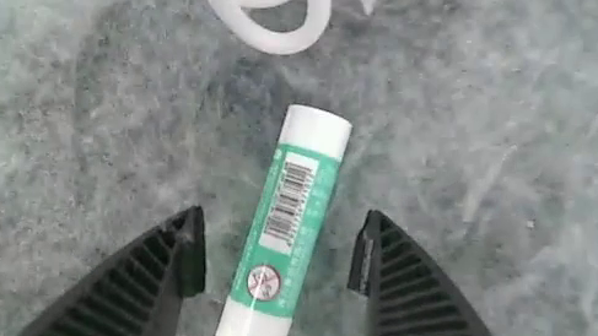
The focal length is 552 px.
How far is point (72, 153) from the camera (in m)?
0.169
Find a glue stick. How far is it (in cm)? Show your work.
Pixel: (280, 199)
Edges: (247, 239), (310, 259)
Span in pixels = sqrt((310 - 247)**2 + (259 - 239)**2) = 66 px
True span ~ 1.9 cm
Depth = focal length * true span / span in pixels = 552 * 1.9 / 66 = 15.9 cm
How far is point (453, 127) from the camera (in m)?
0.176
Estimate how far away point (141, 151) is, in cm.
17.0
